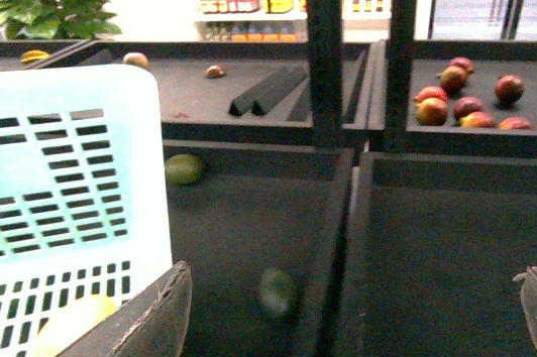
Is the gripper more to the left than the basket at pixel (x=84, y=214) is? No.
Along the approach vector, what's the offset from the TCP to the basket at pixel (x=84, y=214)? 23.9 cm.
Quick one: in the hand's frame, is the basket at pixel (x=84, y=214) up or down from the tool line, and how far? Down 14.0 cm.
